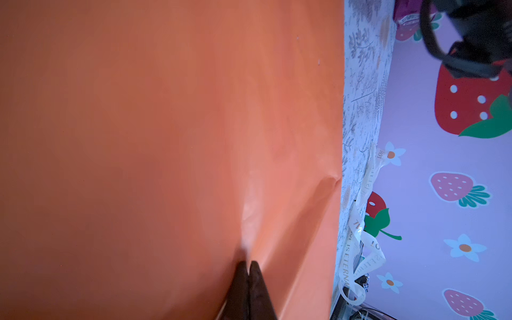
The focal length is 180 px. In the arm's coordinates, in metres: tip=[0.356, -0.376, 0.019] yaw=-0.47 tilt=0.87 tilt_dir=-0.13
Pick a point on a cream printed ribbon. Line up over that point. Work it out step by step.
Cream printed ribbon: at (357, 249)
Spot straight below the gripper: (241, 267)
Offset right in the image ≈ 0.303 m
Offset up in the image ≈ -0.144 m (measured parallel to the ground, though from here the point appears above the landing spot)
Image right, in the arm's axes = (cos(yaw), sin(yaw)) = (cos(-0.47), sin(-0.47)) = (0.892, -0.453)
Image up, in the arm's axes = (-sin(yaw), cos(yaw)) = (0.453, 0.892)
Move = offset right · image right + offset up · image up = 0.303 · (0.892, -0.453) + (-0.144) · (0.453, 0.892) = (0.205, -0.266) m
Goal = tip + move = (0.356, -0.376) + (0.205, -0.266) = (0.561, -0.642) m
Distance to move = √(0.205² + (-0.266)²) = 0.336 m
Already lined up (within 0.02 m)? 0.336 ≥ 0.02, so no
